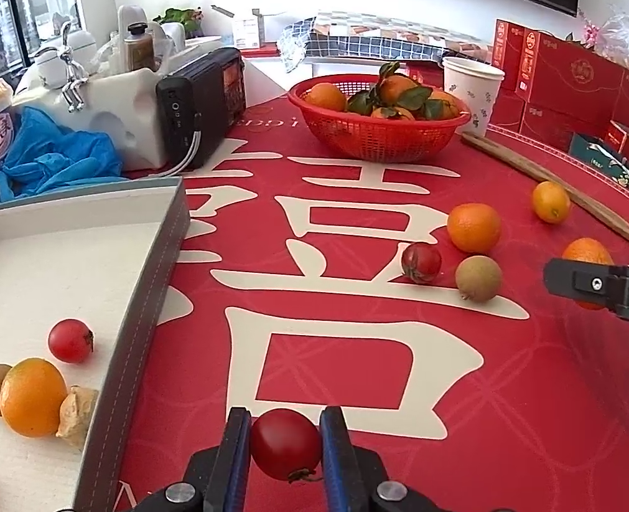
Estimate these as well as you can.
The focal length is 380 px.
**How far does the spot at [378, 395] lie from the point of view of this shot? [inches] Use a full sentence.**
The spot at [378, 395] has a depth from the camera of 6.2 inches.

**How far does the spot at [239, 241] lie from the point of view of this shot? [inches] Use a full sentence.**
The spot at [239, 241] has a depth from the camera of 9.5 inches.

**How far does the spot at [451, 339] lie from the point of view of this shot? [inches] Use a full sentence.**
The spot at [451, 339] has a depth from the camera of 7.2 inches.

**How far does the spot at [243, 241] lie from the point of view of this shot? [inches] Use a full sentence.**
The spot at [243, 241] has a depth from the camera of 9.5 inches.

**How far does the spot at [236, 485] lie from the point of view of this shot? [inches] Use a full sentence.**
The spot at [236, 485] has a depth from the camera of 2.9 inches.

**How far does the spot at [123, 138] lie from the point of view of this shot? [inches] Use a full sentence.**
The spot at [123, 138] has a depth from the camera of 11.7 inches.

